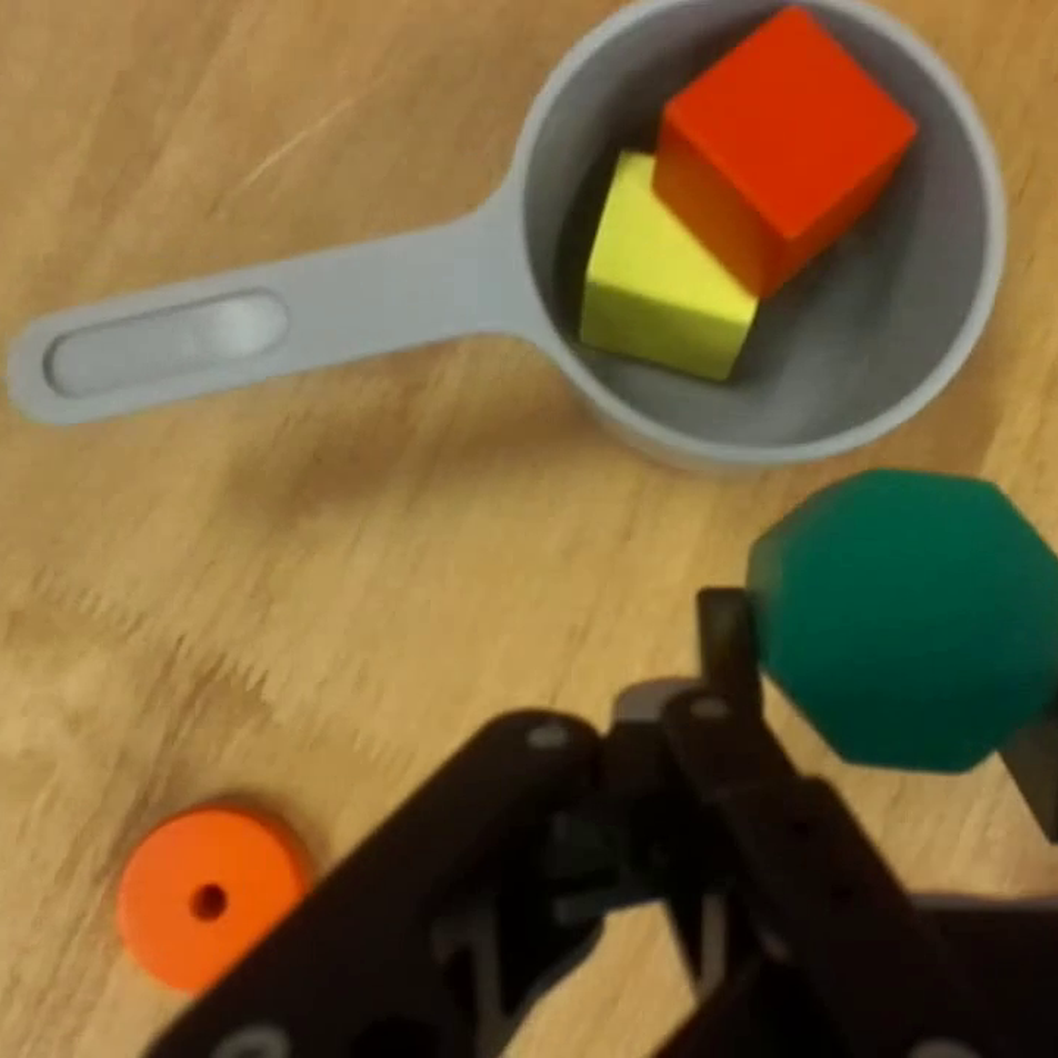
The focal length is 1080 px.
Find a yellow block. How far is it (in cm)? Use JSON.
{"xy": [664, 288], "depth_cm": 20.7}
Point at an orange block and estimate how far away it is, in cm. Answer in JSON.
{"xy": [788, 140], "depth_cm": 18.5}
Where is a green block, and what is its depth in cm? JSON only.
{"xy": [910, 625], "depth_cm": 14.1}
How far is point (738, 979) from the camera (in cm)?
8.8
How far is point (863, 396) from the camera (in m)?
0.23
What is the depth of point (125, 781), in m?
0.23
